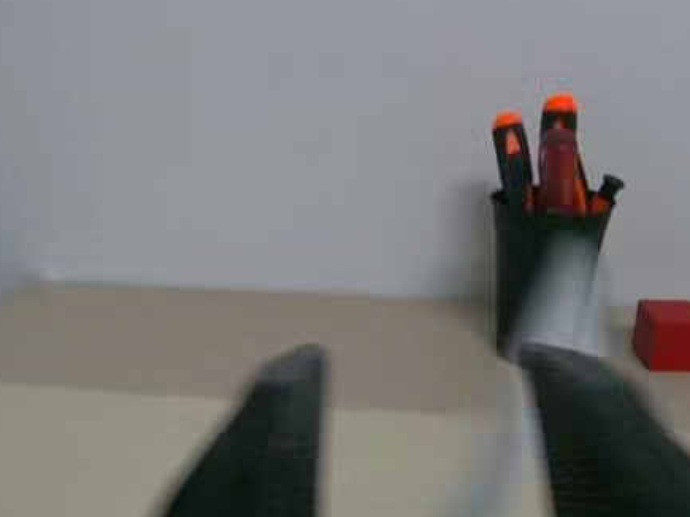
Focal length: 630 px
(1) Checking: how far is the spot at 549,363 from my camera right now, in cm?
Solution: 8.9 cm
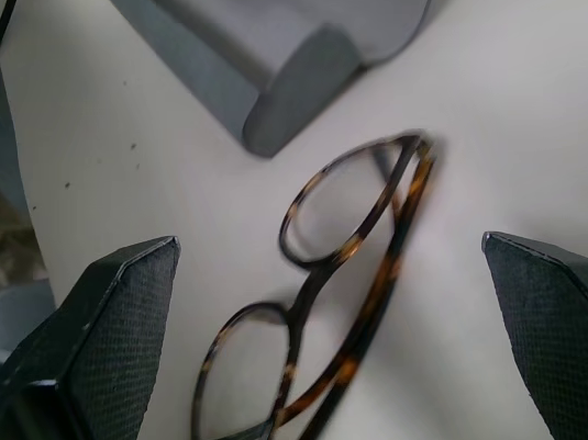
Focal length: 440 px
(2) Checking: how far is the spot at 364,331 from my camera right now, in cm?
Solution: 13.2 cm
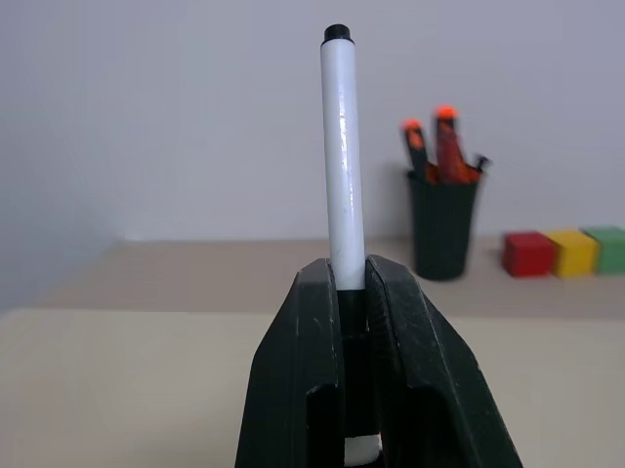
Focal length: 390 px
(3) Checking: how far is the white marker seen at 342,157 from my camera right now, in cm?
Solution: 10.0 cm
